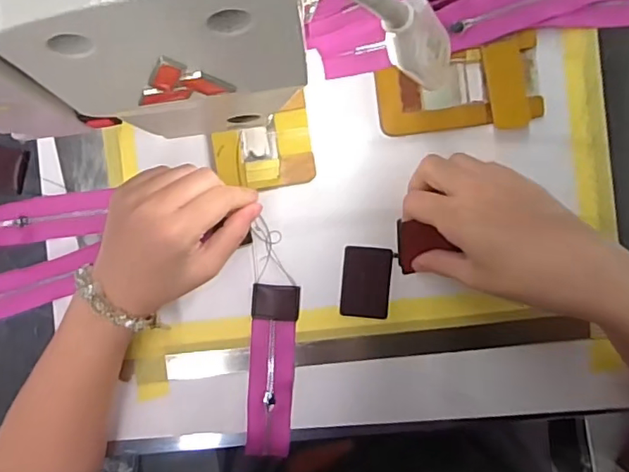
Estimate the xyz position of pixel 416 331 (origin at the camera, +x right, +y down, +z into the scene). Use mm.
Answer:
(72, 70, 409)

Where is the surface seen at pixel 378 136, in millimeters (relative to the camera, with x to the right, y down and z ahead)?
(44, -72, 409)

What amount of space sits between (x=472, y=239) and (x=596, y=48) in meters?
0.188

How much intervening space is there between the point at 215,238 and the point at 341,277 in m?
0.108

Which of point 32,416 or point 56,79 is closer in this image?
point 56,79

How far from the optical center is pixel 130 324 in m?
0.337

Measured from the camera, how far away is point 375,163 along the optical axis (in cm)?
40.8

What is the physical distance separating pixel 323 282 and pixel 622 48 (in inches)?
10.61

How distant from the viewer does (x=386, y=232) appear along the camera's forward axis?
408 mm

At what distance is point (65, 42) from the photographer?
0.164 meters

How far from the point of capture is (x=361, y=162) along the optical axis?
0.407m

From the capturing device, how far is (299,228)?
0.407 meters

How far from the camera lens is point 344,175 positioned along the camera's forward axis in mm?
406

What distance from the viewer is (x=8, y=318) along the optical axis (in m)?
0.394

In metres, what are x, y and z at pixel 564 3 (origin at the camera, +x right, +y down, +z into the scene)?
(0.169, -0.160, 0.405)

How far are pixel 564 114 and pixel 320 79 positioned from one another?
175 millimetres

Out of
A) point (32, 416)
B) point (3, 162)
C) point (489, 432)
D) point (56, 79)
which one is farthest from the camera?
point (489, 432)

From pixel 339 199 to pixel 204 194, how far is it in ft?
0.392

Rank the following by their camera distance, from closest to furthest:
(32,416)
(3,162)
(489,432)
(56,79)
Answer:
(56,79)
(32,416)
(3,162)
(489,432)

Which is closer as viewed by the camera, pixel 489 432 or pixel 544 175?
pixel 544 175

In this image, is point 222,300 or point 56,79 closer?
point 56,79

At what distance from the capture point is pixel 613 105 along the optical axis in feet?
1.385

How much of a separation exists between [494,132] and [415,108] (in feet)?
0.193
